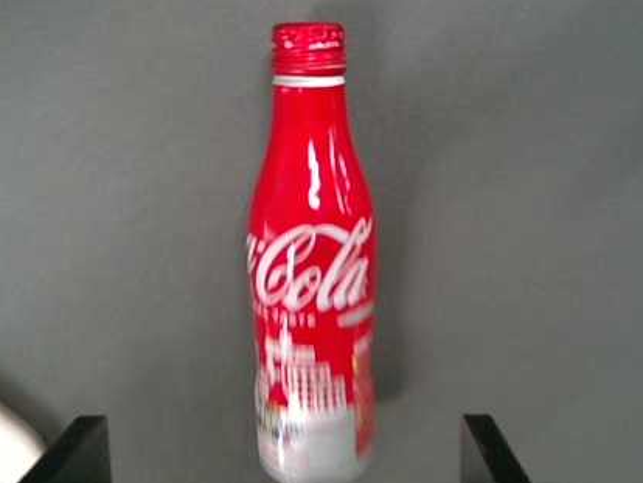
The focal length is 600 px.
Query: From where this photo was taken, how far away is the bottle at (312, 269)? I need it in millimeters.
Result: 208 mm
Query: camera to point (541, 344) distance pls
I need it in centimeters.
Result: 28.7 cm
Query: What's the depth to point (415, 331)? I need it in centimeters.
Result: 28.2 cm
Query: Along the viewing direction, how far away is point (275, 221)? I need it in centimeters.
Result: 20.6 cm
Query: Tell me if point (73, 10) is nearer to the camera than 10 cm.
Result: no
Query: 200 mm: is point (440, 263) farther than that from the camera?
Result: yes
